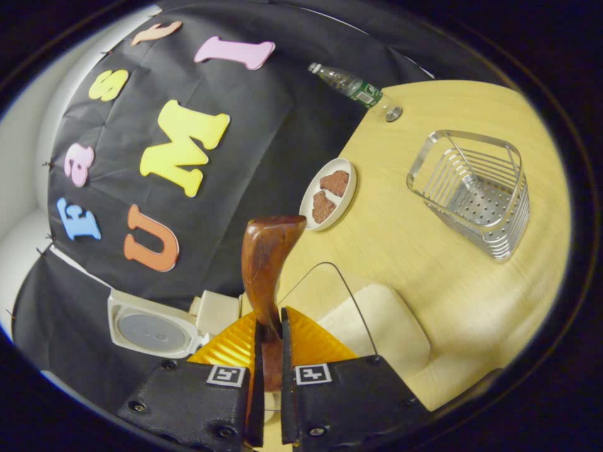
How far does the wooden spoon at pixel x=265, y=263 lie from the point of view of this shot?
Roughly 3.6 in from the viewpoint.
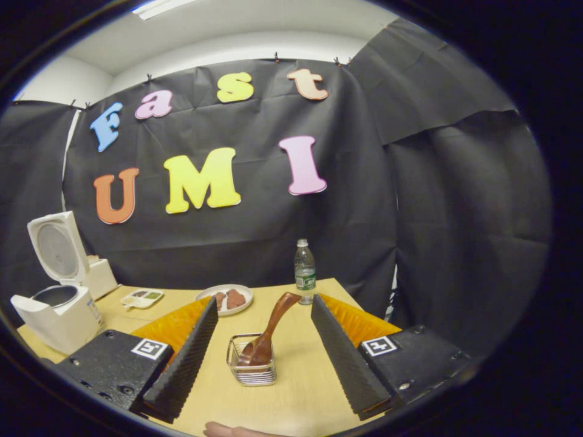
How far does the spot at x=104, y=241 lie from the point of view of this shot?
Roughly 25.1 in from the viewpoint.
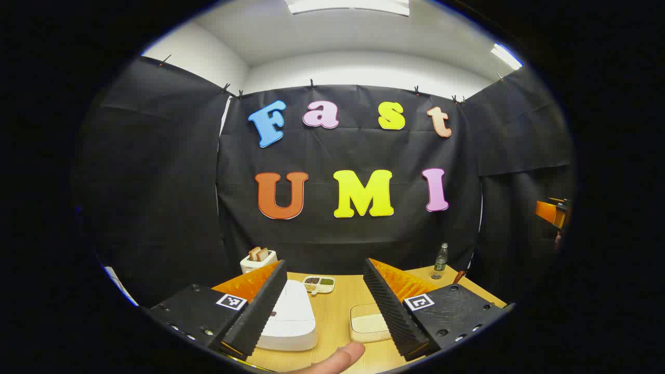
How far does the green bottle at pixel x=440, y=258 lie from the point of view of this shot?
Roughly 23.0 in from the viewpoint.
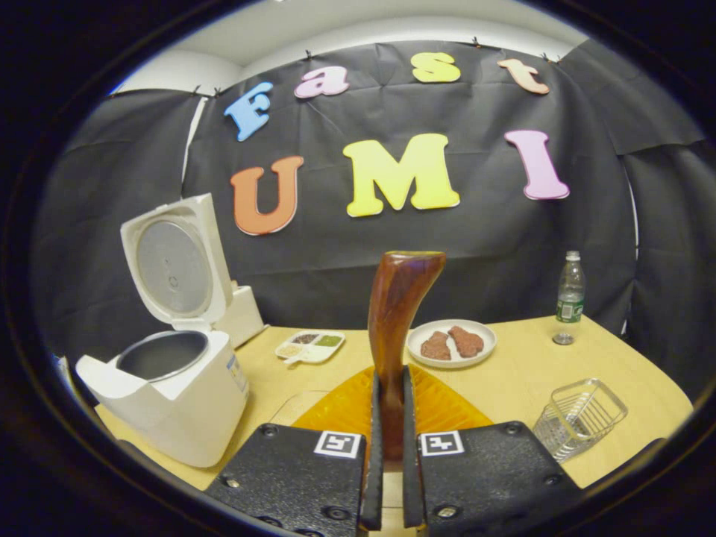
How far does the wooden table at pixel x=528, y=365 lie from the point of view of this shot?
Roughly 12.8 in from the viewpoint.
